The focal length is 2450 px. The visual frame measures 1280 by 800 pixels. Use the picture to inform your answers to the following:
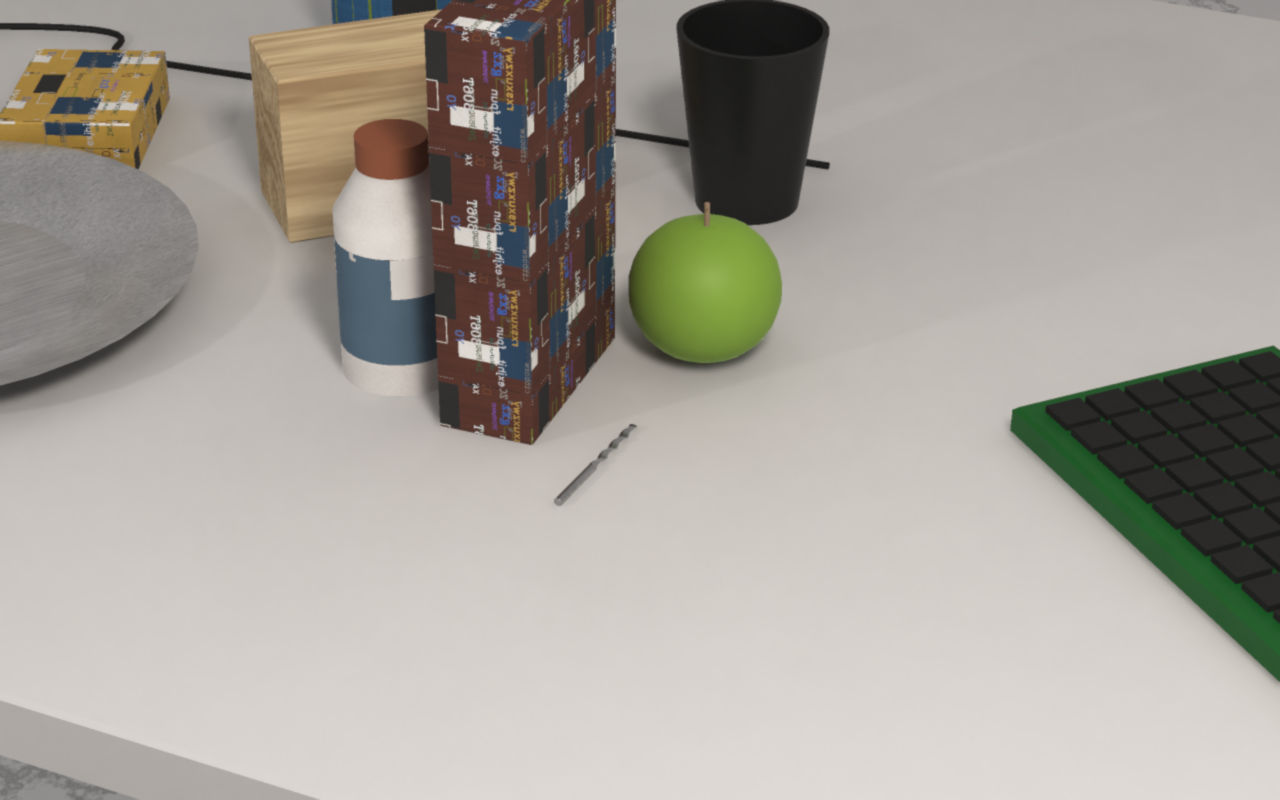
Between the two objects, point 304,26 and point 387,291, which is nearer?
point 387,291

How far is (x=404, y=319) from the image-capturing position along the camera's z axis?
1009 millimetres

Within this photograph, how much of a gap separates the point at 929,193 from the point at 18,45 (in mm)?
510

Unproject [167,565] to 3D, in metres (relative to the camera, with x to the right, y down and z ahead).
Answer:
(-0.178, 0.062, 0.922)

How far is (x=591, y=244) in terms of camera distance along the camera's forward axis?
3.332 feet

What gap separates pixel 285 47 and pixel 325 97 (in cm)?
3.9

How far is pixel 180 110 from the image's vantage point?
126.7 centimetres

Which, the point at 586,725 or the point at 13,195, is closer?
the point at 586,725

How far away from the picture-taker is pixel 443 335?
3.226 feet

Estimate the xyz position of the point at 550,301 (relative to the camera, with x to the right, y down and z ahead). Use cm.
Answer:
(-3.6, -3.9, 98.2)

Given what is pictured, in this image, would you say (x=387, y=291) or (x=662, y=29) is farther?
(x=662, y=29)

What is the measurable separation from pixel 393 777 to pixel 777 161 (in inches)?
16.84

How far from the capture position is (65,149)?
118.2 cm

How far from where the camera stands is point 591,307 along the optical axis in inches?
40.59

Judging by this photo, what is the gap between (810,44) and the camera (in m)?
1.155

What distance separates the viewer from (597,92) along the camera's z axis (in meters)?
0.987

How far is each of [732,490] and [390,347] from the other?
6.23 inches
